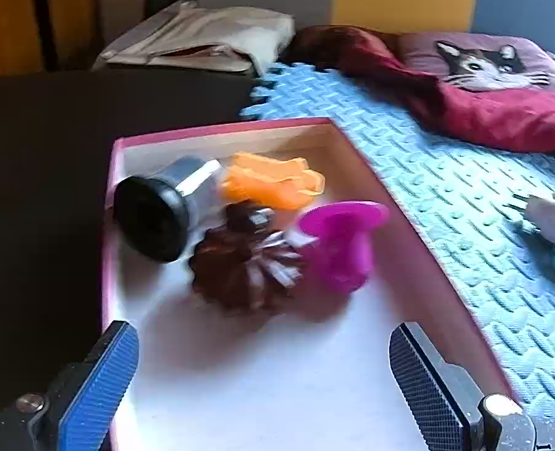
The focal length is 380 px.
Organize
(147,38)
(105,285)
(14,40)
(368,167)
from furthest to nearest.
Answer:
(14,40) > (147,38) > (368,167) > (105,285)

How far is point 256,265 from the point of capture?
0.634 feet

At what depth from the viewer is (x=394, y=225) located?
25.3 centimetres

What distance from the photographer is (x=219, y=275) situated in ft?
0.624

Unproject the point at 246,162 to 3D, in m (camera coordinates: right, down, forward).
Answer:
(-0.023, -0.046, 0.274)

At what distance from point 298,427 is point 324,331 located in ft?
0.193

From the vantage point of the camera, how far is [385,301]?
0.226 meters

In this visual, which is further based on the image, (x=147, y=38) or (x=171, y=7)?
(x=171, y=7)

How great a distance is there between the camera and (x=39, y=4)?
82.9cm

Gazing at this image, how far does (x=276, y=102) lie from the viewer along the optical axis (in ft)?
1.321

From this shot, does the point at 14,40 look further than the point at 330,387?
Yes

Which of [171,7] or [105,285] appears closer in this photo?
[105,285]

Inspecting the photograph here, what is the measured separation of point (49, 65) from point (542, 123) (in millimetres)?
1282

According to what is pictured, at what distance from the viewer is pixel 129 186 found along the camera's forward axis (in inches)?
8.26

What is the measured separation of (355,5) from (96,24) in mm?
949

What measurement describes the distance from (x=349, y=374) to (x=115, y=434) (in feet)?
0.400

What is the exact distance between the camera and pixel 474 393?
0.076 metres

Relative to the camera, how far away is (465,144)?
0.384m

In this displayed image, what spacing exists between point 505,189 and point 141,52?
0.609m

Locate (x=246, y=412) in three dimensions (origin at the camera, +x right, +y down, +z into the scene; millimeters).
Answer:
(-15, 93, 172)

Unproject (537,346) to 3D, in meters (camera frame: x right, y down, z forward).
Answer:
(0.180, 0.084, 0.207)

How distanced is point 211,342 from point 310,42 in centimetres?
66.8

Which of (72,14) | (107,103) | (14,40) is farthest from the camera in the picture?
(72,14)
